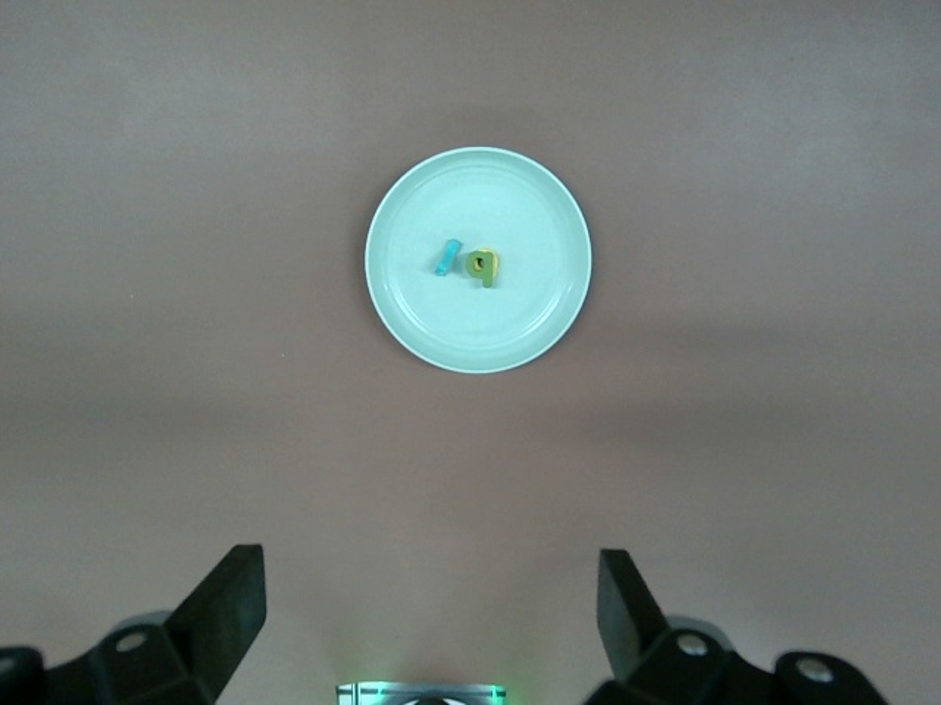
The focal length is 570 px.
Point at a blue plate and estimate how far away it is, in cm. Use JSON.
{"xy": [481, 197], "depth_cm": 50.2}
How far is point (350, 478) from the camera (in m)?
0.582
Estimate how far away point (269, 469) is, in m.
0.578
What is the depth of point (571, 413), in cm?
56.6
